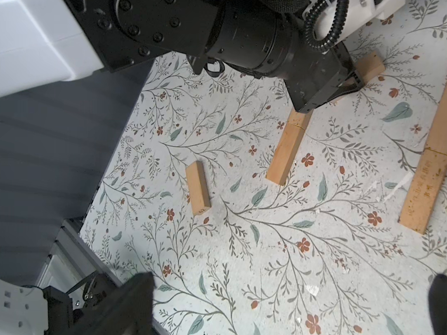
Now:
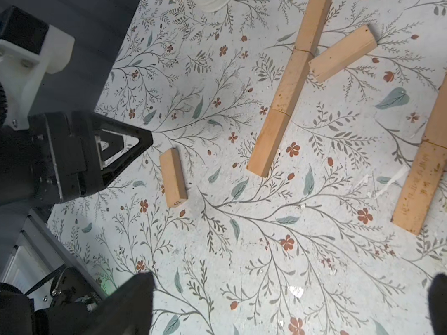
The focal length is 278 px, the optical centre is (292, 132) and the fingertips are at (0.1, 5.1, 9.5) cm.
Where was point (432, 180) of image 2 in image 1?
[434, 184]
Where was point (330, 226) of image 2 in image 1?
[343, 228]
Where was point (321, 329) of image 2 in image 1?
[336, 325]
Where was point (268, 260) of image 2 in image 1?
[285, 261]
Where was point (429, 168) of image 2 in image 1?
[431, 173]
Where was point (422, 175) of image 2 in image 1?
[424, 180]
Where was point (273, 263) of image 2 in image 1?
[290, 264]
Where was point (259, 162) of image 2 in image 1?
[277, 172]
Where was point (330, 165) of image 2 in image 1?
[342, 173]
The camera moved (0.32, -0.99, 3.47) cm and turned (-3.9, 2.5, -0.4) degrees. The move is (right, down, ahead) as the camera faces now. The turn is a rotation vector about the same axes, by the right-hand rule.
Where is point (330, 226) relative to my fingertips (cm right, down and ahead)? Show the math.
In image 1: (343, 228)
Lens distortion: small
With the camera's turn undone = (343, 228) rotated by (3.9, -2.5, 0.4) degrees = (329, 207)
Parallax in y = 207 - 226 = -19 px
Pixels from centre = 207 - 132 = 75 px
Depth = (focal length * move down - pixels from centre * move ahead) / parallax = (278 * (-0.99) - 75 * 3.47) / (-19) = (-275.22 - 260.25) / (-19) = -535.47 / (-19) = 28.2 cm
Right of the camera ≈ 3.9 cm
Down from the camera ≈ 8.9 cm
From the fingertips = (right, down, depth) - fingertips = (3.9, 8.9, 28.2) - (0.1, 5.1, 9.5) = (3.8, 3.8, 18.7) cm
Between the fingers? no
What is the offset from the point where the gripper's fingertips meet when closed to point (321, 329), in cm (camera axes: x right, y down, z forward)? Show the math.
In image 1: (336, 325)
Lens distortion: small
With the camera's turn undone = (336, 325) rotated by (3.9, -2.5, 0.4) degrees = (321, 297)
Parallax in y = 297 - 329 = -32 px
Pixels from centre = 297 - 132 = 165 px
Depth = (focal length * move down - pixels from centre * move ahead) / parallax = (278 * (-0.99) - 165 * 3.47) / (-32) = (-275.22 - 572.55) / (-32) = -847.77 / (-32) = 26.5 cm
Right of the camera ≈ 2.8 cm
Down from the camera ≈ 17.6 cm
From the fingertips = (right, down, depth) - fingertips = (2.8, 17.6, 26.5) - (0.1, 5.1, 9.5) = (2.7, 12.5, 17.0) cm
Between the fingers? no
